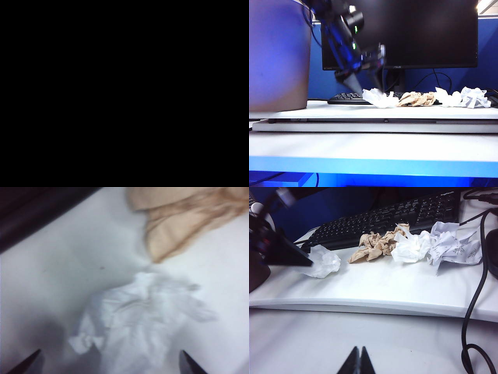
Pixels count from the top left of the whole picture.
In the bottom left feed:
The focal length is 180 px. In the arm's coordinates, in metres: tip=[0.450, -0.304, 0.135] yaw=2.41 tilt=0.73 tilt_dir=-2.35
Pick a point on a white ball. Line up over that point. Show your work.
White ball: pixel (144, 320)
Spot straight below the gripper: (112, 343)
Gap right in the image ≈ 0.024 m
Gap up in the image ≈ 0.017 m
Image right, in the arm's axes = (cos(yaw), sin(yaw)) = (cos(2.41), sin(2.41)) = (-0.744, 0.668)
Image up, in the arm's axes = (-sin(yaw), cos(yaw)) = (-0.668, -0.744)
Move = gap right * image right + gap up * image up = 0.024 * (-0.744, 0.668) + 0.017 * (-0.668, -0.744) = (-0.029, 0.003) m
New position = tip + move = (0.450, -0.304) + (-0.029, 0.003) = (0.421, -0.301) m
Length of the move = sqrt((-0.029)^2 + 0.003^2) = 0.029 m
Lined up before the move (within 0.02 m)? 0.029 >= 0.02, so no
